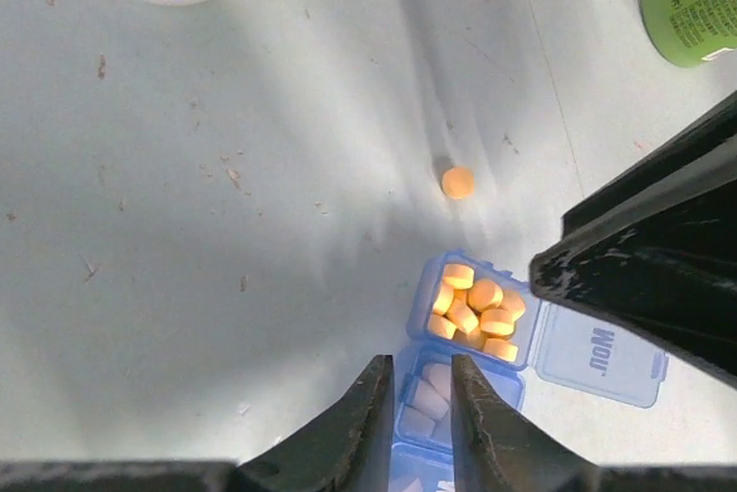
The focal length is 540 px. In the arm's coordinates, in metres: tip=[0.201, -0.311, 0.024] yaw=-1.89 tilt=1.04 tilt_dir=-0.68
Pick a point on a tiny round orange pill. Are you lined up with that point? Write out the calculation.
Tiny round orange pill: pixel (458, 181)
Where the gripper would land if lowered vertically: (415, 371)
Offset right in the image ≈ 0.023 m
Offset up in the image ≈ 0.060 m
Image right, in the arm's axes = (cos(yaw), sin(yaw)) = (cos(-1.89), sin(-1.89)) = (-0.314, -0.949)
Image up, in the arm's axes = (-sin(yaw), cos(yaw)) = (0.949, -0.314)
Move = offset right * image right + offset up * image up = 0.023 * (-0.314, -0.949) + 0.060 * (0.949, -0.314) = (0.050, -0.041) m
Goal = tip + move = (0.201, -0.311) + (0.050, -0.041) = (0.251, -0.352) m
Distance to move = sqrt(0.050^2 + (-0.041)^2) = 0.065 m
Lined up (within 0.02 m)? 0.065 >= 0.02, so no
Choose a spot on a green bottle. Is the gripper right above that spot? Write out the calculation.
Green bottle: pixel (696, 28)
Where the gripper would land if lowered vertically: (415, 371)
Offset right in the image ≈ 0.132 m
Offset up in the image ≈ 0.137 m
Image right, in the arm's axes = (cos(yaw), sin(yaw)) = (cos(-1.89), sin(-1.89)) = (-0.314, -0.949)
Image up, in the arm's axes = (-sin(yaw), cos(yaw)) = (0.949, -0.314)
Move = offset right * image right + offset up * image up = 0.132 * (-0.314, -0.949) + 0.137 * (0.949, -0.314) = (0.089, -0.168) m
Goal = tip + move = (0.201, -0.311) + (0.089, -0.168) = (0.290, -0.479) m
Distance to move = sqrt(0.089^2 + (-0.168)^2) = 0.190 m
Lined up (within 0.02 m)? 0.190 >= 0.02, so no
